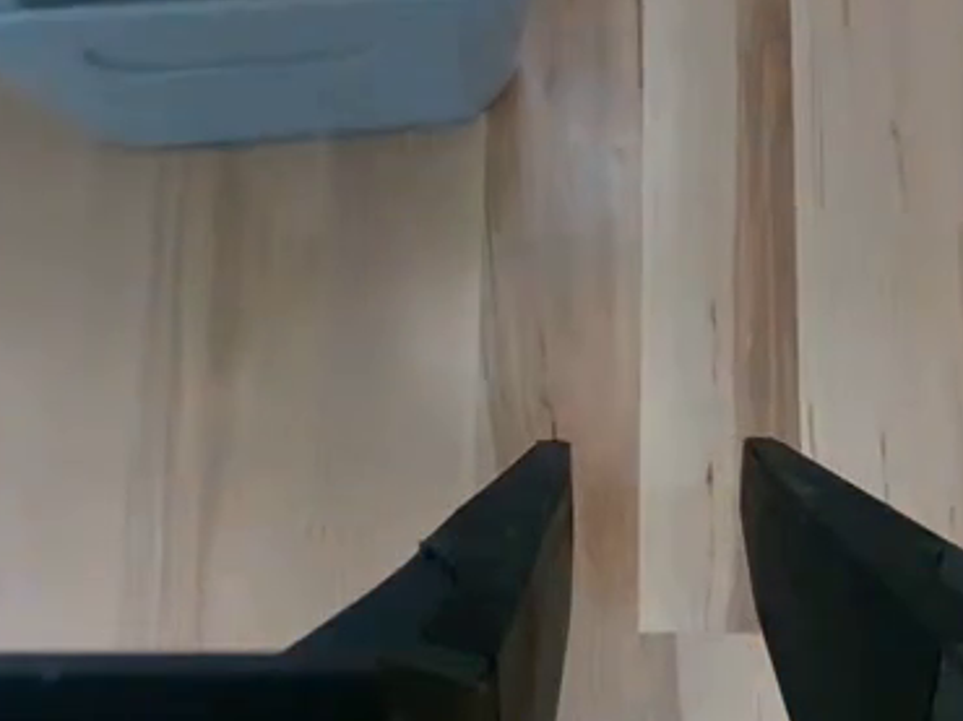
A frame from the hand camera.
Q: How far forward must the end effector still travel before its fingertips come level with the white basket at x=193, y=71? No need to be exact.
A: About 10 cm.
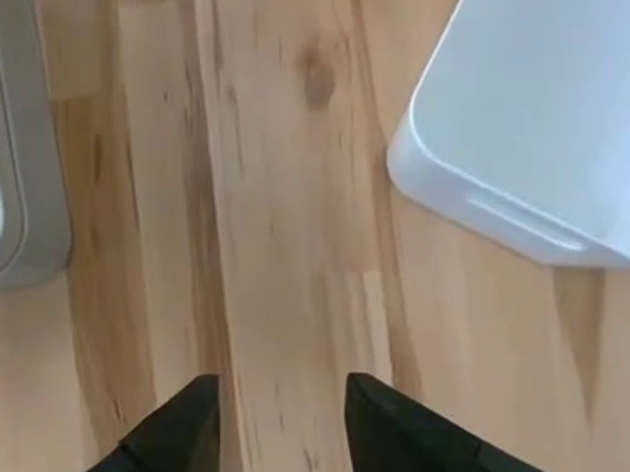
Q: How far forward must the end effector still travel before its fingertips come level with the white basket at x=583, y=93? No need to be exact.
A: About 23 cm.
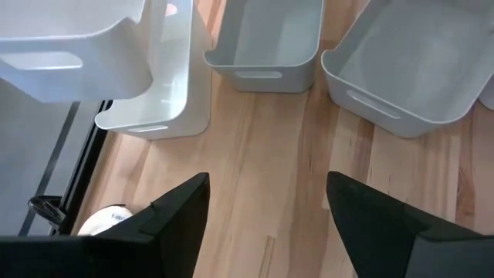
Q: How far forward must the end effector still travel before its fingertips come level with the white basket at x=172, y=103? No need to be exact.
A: About 29 cm.
